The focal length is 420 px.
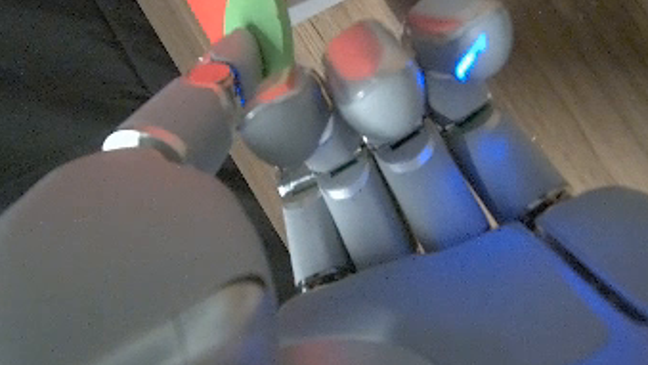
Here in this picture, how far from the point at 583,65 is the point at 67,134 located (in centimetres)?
64.4

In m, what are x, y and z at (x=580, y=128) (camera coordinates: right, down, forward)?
(0.097, -0.019, 0.156)

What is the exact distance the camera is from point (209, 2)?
18.0cm

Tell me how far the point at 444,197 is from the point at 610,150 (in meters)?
0.098

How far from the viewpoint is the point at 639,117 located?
0.137 meters

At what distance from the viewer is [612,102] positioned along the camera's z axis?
142mm

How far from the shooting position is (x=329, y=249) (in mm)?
111

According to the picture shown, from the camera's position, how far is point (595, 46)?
0.448 ft

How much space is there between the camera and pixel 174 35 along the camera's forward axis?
0.567 metres

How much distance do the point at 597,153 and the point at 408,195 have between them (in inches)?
4.13

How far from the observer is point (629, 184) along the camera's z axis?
0.152 metres

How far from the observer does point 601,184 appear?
161 millimetres

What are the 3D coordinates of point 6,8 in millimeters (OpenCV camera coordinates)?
(-449, -229, 605)
